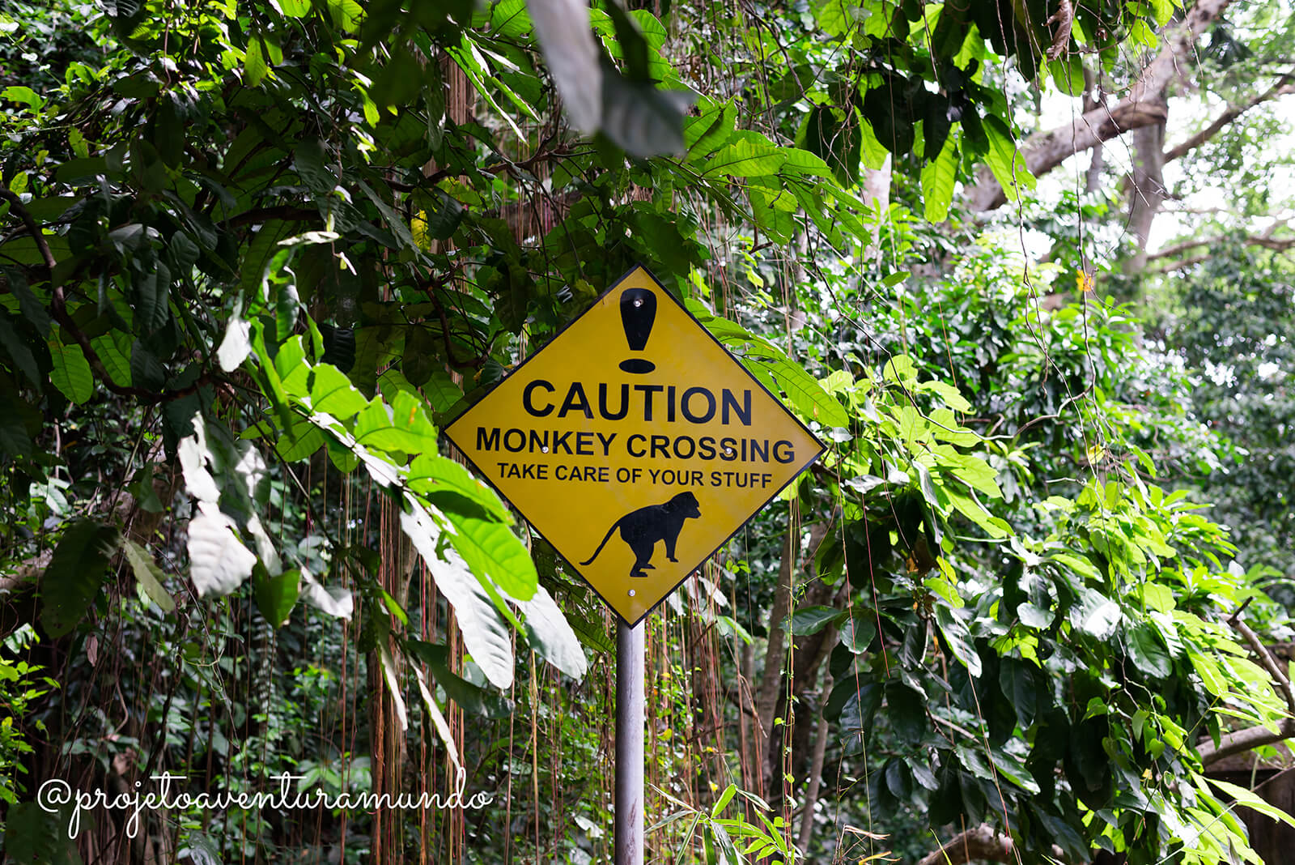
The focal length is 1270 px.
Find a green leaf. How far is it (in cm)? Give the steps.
Position in the image: (464, 600)
Edge pixels: (413, 510), (511, 683)
Size in the image = √((511 - 413)² + (683 - 510)²) = 199 px
Real size ≈ 27.0 cm
Distance = focal length · real size / size in the image = 1270 · 27.0 / 199 = 172.3 cm
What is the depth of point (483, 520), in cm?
174.4
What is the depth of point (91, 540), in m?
1.82
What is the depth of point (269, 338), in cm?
176.7
